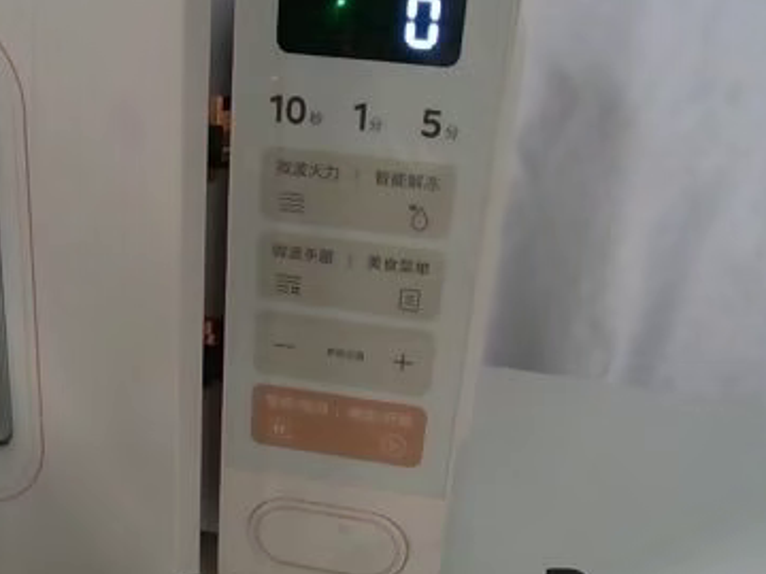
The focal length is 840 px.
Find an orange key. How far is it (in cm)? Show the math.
Location: (339, 426)
Endpoints: (252, 412), (423, 438)
Span in pixels = √((423 − 252)² + (438 − 412)²) = 173 px
True span ≈ 5.7 cm
Depth = focal length × true span ÷ span in pixels = 840 × 5.7 ÷ 173 = 27.7 cm
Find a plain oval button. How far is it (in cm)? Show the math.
Location: (332, 543)
Endpoints: (250, 526), (408, 551)
Span in pixels = √((408 − 250)² + (551 − 526)²) = 160 px
True span ≈ 5.6 cm
Depth = focal length × true span ÷ span in pixels = 840 × 5.6 ÷ 160 = 29.4 cm
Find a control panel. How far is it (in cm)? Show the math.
Location: (373, 126)
Endpoints: (225, 239), (499, 256)
Span in pixels = √((499 − 225)² + (256 − 239)²) = 275 px
True span ≈ 8.4 cm
Depth = focal length × true span ÷ span in pixels = 840 × 8.4 ÷ 275 = 25.7 cm
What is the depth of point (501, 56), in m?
0.229
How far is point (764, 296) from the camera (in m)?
0.590
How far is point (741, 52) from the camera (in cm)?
53.9
